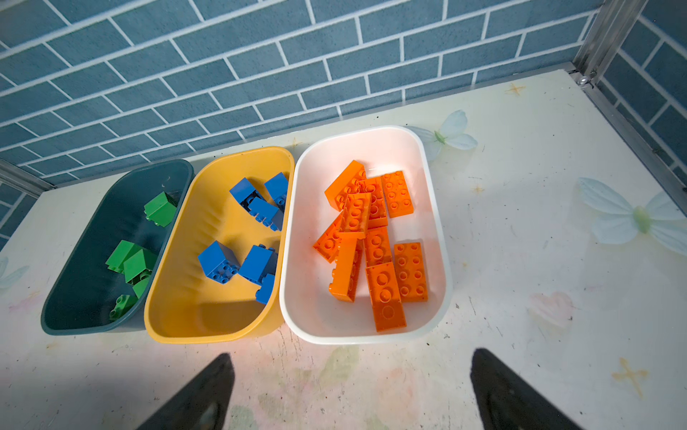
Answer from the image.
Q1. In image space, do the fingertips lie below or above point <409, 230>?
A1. below

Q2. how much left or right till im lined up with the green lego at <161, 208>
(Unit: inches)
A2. left 12.0 inches

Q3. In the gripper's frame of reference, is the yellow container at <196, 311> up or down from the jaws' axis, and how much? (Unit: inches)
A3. down 6.1 inches

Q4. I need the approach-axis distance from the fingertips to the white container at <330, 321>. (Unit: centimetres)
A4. around 14.4 centimetres

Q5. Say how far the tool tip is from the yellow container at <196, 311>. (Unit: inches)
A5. around 12.3 inches

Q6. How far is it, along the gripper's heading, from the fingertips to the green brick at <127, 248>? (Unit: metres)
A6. around 0.257 metres

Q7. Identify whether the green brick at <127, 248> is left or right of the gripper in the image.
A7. left

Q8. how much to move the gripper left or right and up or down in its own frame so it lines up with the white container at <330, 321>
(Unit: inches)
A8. left 0.8 inches; down 5.3 inches

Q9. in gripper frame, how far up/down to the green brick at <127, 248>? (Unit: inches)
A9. down 4.3 inches

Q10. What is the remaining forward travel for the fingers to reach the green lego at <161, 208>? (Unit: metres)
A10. around 0.308 metres

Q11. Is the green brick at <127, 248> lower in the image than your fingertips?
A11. no

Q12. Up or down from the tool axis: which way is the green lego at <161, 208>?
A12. down

